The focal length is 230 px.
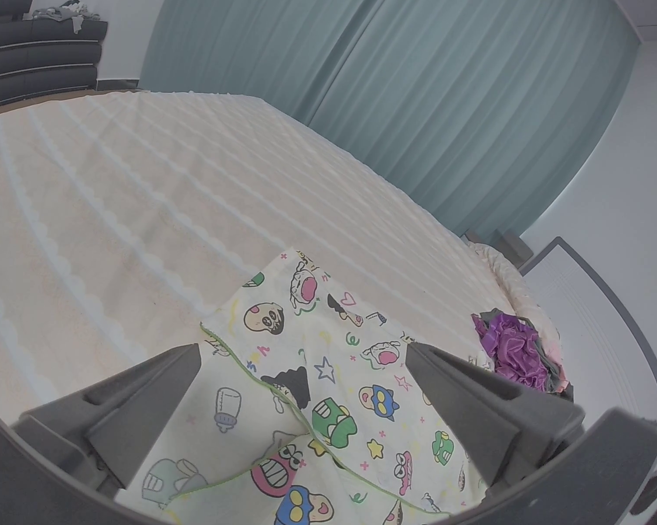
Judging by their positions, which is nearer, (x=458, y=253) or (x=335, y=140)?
(x=458, y=253)

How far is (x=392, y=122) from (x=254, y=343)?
1.401 m

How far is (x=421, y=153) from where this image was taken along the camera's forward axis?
124.7cm

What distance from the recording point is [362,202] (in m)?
0.656

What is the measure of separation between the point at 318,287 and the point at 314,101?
4.348 ft

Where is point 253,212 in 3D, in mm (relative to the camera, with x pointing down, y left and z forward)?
(-78, 119, 339)

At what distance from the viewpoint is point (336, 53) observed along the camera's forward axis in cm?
98.2

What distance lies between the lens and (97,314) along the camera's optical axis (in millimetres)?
130

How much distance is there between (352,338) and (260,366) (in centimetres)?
12.9

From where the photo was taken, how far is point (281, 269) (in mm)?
291

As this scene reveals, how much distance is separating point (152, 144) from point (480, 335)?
0.834m

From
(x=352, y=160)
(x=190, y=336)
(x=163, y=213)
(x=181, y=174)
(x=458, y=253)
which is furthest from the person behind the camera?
(x=352, y=160)

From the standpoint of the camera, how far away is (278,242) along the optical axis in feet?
1.074

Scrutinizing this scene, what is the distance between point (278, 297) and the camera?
261 mm

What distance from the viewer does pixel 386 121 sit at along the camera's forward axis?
1.179m

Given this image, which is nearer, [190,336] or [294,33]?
[190,336]

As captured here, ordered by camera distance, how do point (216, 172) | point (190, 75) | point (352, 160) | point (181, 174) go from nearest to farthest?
point (181, 174), point (216, 172), point (352, 160), point (190, 75)

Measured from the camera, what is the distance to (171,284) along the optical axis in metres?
0.193

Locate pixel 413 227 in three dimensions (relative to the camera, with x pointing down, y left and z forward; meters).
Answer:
(-0.121, -0.306, 0.793)

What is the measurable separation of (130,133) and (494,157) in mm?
1716

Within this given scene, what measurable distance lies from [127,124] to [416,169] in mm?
1428

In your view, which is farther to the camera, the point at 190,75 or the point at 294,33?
the point at 190,75

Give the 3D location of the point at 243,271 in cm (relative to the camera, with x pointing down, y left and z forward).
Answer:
(1.2, 10.1, 25.8)
